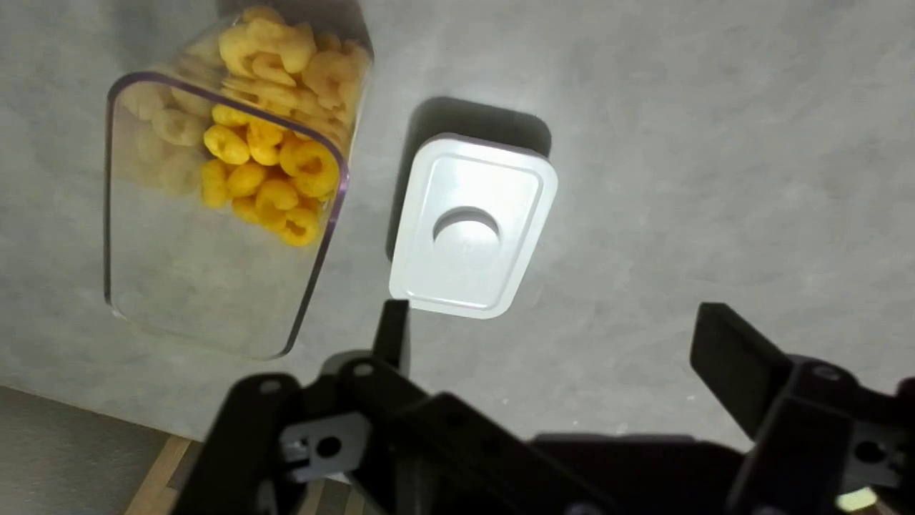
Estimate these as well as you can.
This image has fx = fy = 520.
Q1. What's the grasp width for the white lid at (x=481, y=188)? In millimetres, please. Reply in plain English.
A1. A grasp on the white lid at (x=481, y=188) requires a jaw opening of about 106mm.

